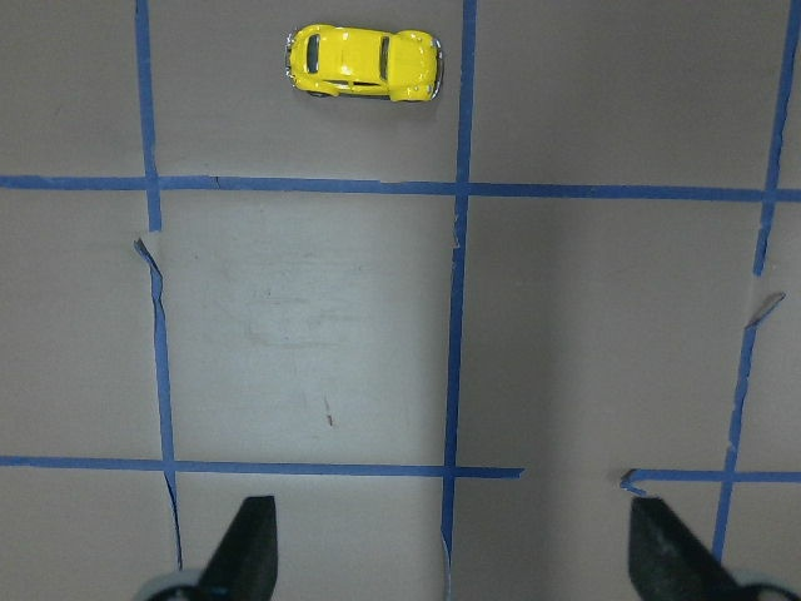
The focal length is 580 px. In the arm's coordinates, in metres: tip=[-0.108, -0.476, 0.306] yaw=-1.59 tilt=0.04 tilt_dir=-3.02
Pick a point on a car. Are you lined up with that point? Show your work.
Car: pixel (332, 61)
Going straight down, the gripper lands at: (419, 314)
Gap right in the image ≈ -0.059 m
Gap up in the image ≈ 0.188 m
Image right, in the arm's axes = (cos(yaw), sin(yaw)) = (cos(-1.59), sin(-1.59)) = (-0.019, -1.000)
Image up, in the arm's axes = (-sin(yaw), cos(yaw)) = (1.000, -0.019)
Move = gap right × image right + gap up × image up = -0.059 × (-0.019, -1.000) + 0.188 × (1.000, -0.019) = (0.189, 0.055) m
Target = tip + move = (-0.108, -0.476) + (0.189, 0.055) = (0.081, -0.421) m
Length of the move = √(0.189² + 0.055²) = 0.197 m
Lined up (within 0.02 m)? 0.197 ≥ 0.02, so no
